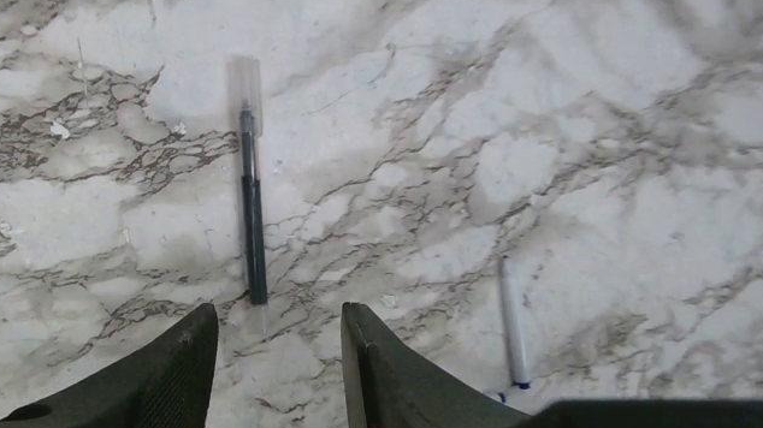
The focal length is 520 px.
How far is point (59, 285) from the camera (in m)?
0.24
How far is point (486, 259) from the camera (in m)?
0.32
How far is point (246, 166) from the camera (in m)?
0.26
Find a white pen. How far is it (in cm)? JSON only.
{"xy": [507, 275], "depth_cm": 32.2}
